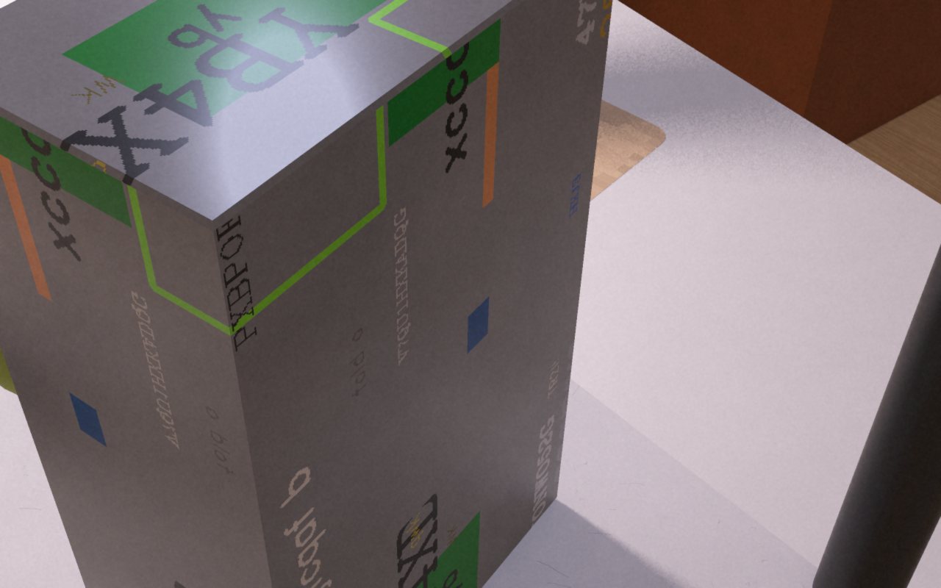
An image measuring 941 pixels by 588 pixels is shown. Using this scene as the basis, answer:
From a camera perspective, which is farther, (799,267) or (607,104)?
(607,104)

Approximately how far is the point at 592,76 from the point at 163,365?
9.6 centimetres

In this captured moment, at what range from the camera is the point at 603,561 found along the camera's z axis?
1.009 ft

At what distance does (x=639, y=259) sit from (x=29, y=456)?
53.8 cm

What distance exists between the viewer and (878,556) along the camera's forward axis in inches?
10.79

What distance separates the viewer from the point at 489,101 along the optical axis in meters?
0.197

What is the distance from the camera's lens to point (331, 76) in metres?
0.175

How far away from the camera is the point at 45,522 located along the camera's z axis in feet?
1.026

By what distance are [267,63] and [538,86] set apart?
0.171 ft

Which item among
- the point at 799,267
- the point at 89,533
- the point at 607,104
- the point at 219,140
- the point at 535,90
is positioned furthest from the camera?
the point at 607,104

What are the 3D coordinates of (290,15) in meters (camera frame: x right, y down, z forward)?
(-0.027, -0.042, 0.186)

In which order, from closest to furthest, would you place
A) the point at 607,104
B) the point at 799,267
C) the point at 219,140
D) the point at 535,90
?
the point at 219,140
the point at 535,90
the point at 799,267
the point at 607,104

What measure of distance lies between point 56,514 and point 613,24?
0.789 m

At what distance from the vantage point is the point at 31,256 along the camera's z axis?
0.188m

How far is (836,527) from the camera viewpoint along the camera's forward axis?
11.21 inches

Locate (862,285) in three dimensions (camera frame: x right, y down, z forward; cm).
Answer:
(25.3, -0.5, 79.6)

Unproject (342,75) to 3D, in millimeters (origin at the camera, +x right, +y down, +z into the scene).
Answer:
(-18, -31, 175)

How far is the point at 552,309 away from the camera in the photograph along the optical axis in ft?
0.854

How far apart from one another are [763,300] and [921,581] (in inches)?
8.35

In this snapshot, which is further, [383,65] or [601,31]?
[601,31]

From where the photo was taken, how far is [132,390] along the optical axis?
0.194m

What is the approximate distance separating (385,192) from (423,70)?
0.061 feet
